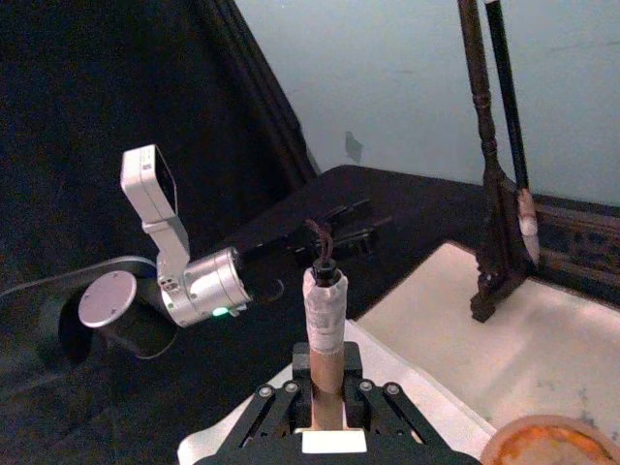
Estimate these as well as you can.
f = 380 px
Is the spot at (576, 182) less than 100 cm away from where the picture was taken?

yes

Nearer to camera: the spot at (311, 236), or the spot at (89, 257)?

Pretty sure it's the spot at (311, 236).

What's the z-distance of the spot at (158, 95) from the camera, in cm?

The spot at (158, 95) sits about 80.4 cm away.

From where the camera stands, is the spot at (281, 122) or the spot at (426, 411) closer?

It looks like the spot at (426, 411) is nearer.

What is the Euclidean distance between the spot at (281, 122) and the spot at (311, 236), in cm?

About 63.5 cm.

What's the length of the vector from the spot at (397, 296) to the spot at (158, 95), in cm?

Straight line: 66.4 cm.

